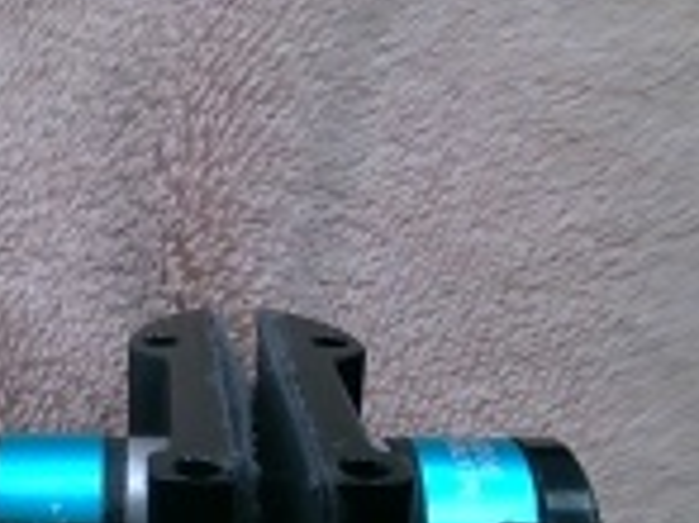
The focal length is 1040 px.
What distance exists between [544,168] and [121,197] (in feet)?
0.233

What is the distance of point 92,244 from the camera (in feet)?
0.462

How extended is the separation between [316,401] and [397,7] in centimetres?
11.7

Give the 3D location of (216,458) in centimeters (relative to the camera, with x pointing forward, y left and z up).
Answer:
(7.9, 1.0, -1.5)

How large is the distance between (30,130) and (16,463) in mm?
85

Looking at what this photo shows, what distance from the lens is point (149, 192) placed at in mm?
151

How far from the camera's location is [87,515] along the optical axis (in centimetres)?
7.8

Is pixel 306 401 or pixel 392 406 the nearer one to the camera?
pixel 306 401

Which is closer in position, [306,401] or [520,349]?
[306,401]

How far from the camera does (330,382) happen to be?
3.68 inches

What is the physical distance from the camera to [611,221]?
176mm

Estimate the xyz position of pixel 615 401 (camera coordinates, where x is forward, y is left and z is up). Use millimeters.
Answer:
(151, -36, -20)

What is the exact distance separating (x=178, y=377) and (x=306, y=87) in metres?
0.091

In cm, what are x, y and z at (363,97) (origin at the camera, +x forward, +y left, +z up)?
(17.8, -0.1, 2.7)

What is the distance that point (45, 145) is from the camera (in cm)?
15.2

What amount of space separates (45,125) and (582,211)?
0.086 meters

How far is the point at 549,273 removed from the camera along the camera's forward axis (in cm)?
16.6

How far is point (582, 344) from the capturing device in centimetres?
15.7

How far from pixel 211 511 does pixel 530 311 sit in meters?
0.091

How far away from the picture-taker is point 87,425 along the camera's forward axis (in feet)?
0.398
